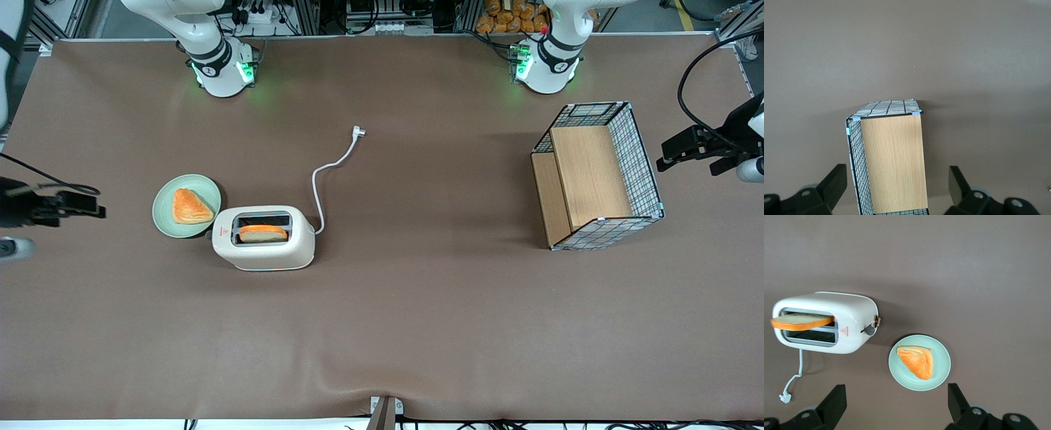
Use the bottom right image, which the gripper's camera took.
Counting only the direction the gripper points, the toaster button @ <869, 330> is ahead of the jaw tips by 27.3 centimetres.
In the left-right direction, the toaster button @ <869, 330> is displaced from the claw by 8.9 centimetres to the left.
